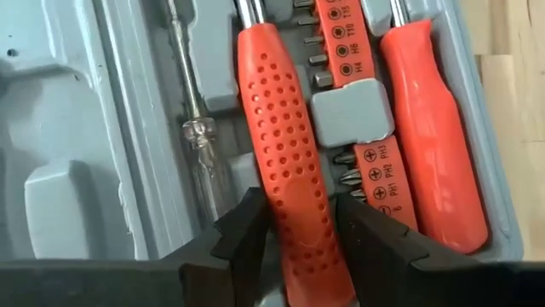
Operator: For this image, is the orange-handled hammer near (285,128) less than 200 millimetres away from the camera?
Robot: Yes.
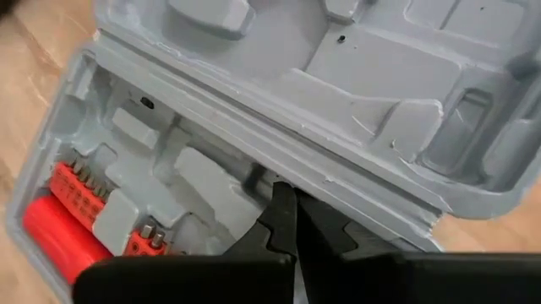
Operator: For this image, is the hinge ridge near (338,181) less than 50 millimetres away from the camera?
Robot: No.
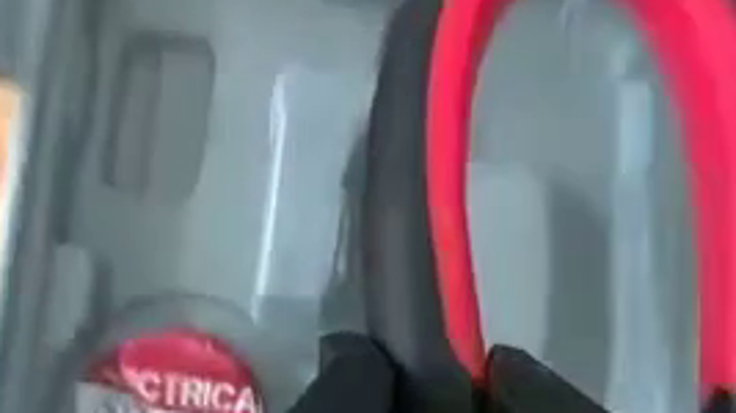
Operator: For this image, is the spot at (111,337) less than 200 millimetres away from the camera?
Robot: Yes.
